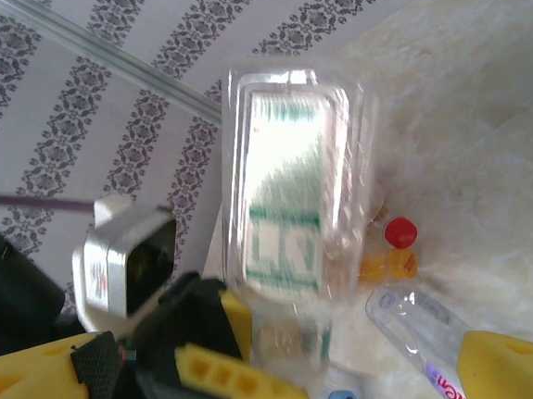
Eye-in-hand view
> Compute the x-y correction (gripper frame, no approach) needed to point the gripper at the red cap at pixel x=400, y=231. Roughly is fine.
right: 12 centimetres / down: 10 centimetres
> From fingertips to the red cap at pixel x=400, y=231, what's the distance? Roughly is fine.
around 29 centimetres
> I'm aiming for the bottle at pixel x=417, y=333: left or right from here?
right
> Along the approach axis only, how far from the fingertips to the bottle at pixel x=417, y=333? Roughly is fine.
around 20 centimetres
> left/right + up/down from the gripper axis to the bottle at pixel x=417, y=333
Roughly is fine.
right: 13 centimetres / down: 19 centimetres
